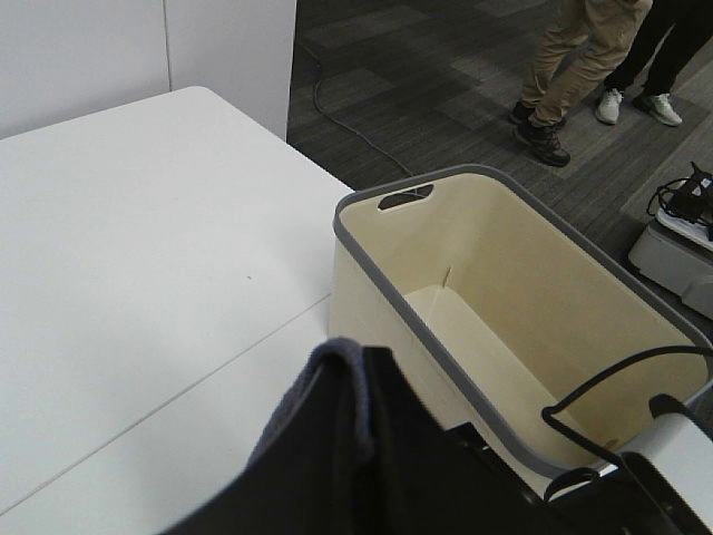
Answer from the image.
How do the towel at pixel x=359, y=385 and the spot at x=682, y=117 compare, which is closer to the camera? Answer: towel at pixel x=359, y=385
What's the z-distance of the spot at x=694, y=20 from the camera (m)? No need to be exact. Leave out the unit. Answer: 2.8
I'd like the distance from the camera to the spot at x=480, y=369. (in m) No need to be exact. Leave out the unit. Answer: 0.7
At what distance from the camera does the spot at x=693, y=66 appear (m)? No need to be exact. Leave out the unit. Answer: 3.8
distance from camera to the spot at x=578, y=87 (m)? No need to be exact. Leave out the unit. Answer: 2.5
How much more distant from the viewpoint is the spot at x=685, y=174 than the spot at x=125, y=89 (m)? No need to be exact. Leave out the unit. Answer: 1.6
